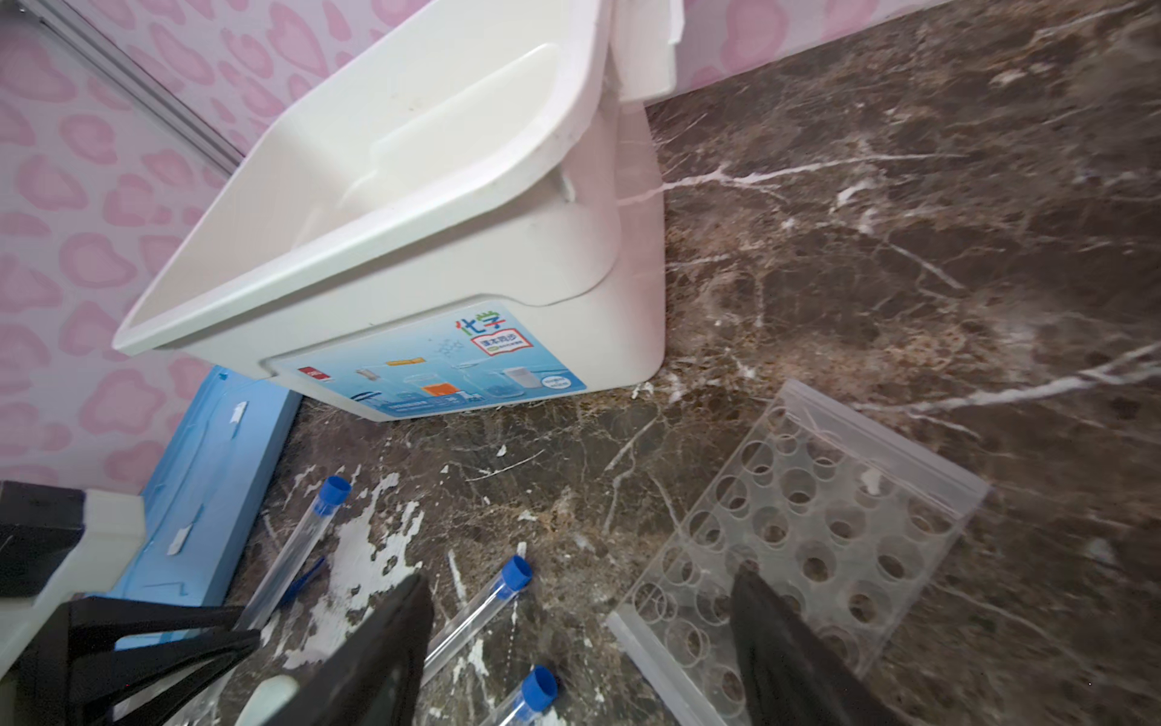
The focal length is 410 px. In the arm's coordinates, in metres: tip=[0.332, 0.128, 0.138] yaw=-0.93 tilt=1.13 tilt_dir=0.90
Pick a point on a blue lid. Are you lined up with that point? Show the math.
Blue lid: at (538, 689)
Spot straight below the gripper: (702, 625)
Error right in the image: about -0.082 m
Error up in the image: about -0.023 m
Image right, in the arm's axes = (cos(yaw), sin(yaw)) = (cos(-0.93), sin(-0.93)) = (0.598, -0.802)
Image up, in the arm's axes = (-sin(yaw), cos(yaw)) = (0.802, 0.598)
Move = error right * image right + error up * image up = -0.082 * (0.598, -0.802) + (-0.023) * (0.802, 0.598) = (-0.067, 0.052) m
Goal = tip + move = (0.332, 0.128) + (-0.067, 0.052) = (0.265, 0.180) m
Distance to move = sqrt((-0.067)^2 + 0.052^2) = 0.085 m
Lined up (within 0.02 m)? 0.085 >= 0.02, so no
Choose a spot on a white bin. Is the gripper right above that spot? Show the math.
White bin: at (421, 261)
Spot straight below the gripper: (702, 625)
Error right in the image: about -0.054 m
Error up in the image: about 0.111 m
Image right, in the arm's axes = (cos(yaw), sin(yaw)) = (cos(-0.93), sin(-0.93)) = (0.598, -0.802)
Image up, in the arm's axes = (-sin(yaw), cos(yaw)) = (0.802, 0.598)
Move = error right * image right + error up * image up = -0.054 * (0.598, -0.802) + 0.111 * (0.802, 0.598) = (0.057, 0.110) m
Goal = tip + move = (0.332, 0.128) + (0.057, 0.110) = (0.389, 0.238) m
Distance to move = sqrt(0.057^2 + 0.110^2) = 0.124 m
Lined up (within 0.02 m)? 0.124 >= 0.02, so no
